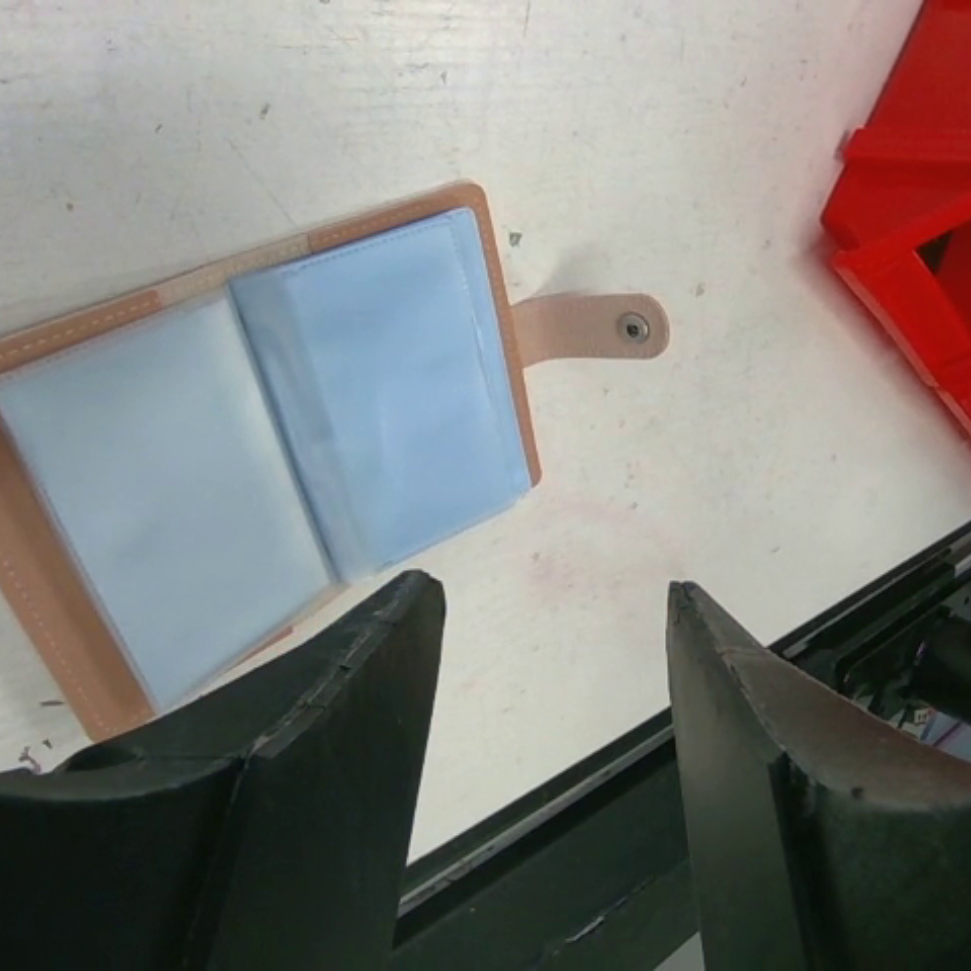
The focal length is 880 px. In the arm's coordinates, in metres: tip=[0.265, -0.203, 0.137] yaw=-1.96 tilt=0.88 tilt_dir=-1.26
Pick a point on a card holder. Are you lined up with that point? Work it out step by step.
Card holder: pixel (87, 470)
Going straight down, the gripper lands at: (253, 438)
Gap right in the picture ≈ -0.040 m
Gap up in the picture ≈ 0.000 m
Picture right, in the arm's axes = (cos(yaw), sin(yaw)) = (cos(-1.96), sin(-1.96)) = (-0.379, -0.925)
Picture up, in the arm's axes = (-sin(yaw), cos(yaw)) = (0.925, -0.379)
Move = gap right * picture right + gap up * picture up = -0.040 * (-0.379, -0.925) + 0.000 * (0.925, -0.379) = (0.015, 0.037) m
Target = tip + move = (0.265, -0.203) + (0.015, 0.037) = (0.280, -0.166) m
Distance to move = sqrt(0.015^2 + 0.037^2) = 0.040 m
Lined up (within 0.02 m)? 0.040 >= 0.02, so no
